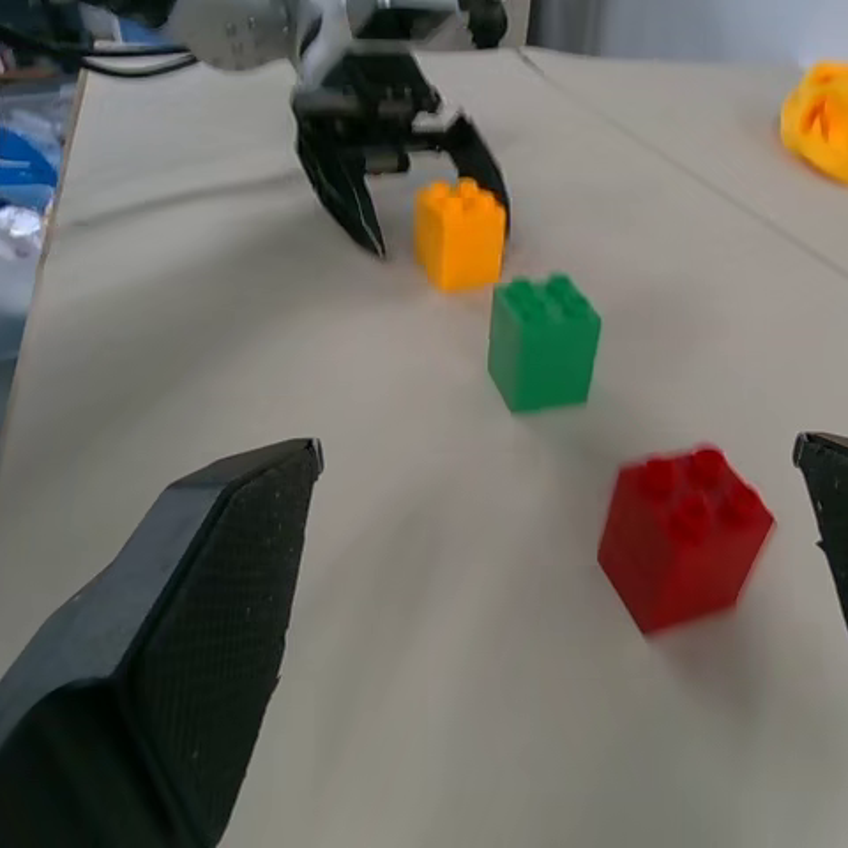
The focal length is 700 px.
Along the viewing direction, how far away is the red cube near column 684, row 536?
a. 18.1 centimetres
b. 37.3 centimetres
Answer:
a
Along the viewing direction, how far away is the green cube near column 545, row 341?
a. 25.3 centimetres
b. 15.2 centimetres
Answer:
a
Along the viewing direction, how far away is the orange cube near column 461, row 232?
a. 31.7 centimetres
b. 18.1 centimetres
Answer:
a
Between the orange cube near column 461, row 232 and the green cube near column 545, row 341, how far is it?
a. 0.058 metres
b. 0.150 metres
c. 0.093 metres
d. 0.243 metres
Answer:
c
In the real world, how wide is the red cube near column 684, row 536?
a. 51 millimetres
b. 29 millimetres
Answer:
a
